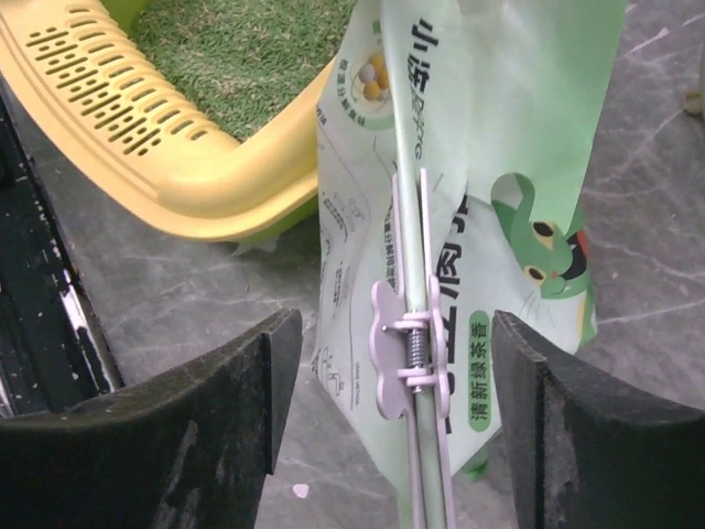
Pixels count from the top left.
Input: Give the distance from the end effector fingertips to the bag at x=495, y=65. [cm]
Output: 13.4 cm.
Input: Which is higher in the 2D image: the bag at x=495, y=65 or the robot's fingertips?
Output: The bag at x=495, y=65.
